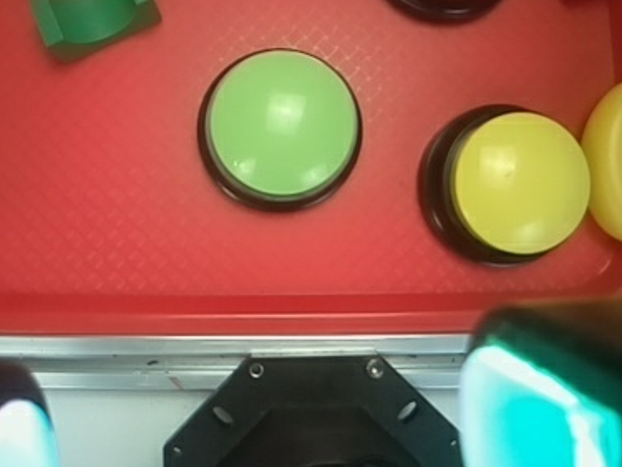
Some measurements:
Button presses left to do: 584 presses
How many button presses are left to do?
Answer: There are 584 presses left to do.
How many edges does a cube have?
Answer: A cube has 12 edges.
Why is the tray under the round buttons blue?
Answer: The tray is actually red, not blue.
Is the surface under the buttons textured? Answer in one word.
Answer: Yes
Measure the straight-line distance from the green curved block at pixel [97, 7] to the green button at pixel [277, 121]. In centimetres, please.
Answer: about 12.5cm
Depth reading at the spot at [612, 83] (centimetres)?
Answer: about 32.0cm
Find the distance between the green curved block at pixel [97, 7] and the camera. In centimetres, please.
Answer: about 28.5cm
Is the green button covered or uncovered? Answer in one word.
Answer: Uncovered
